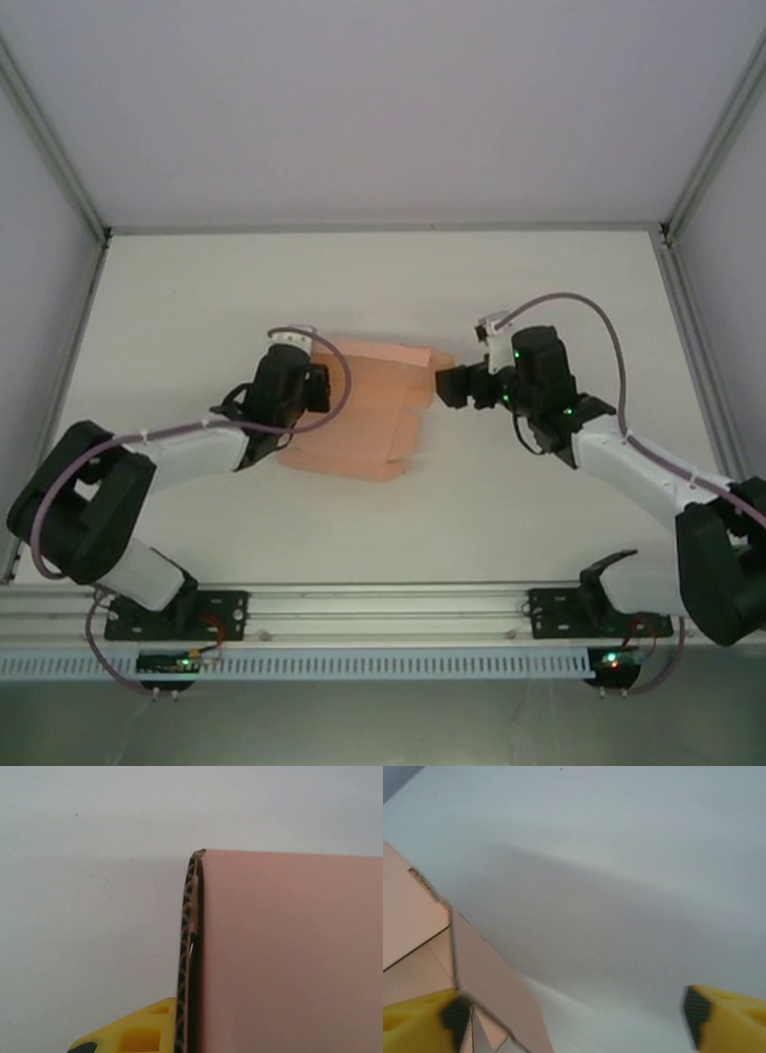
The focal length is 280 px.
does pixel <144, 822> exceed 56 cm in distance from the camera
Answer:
Nope
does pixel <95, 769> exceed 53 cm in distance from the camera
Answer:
Nope
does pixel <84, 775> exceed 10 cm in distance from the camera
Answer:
Yep
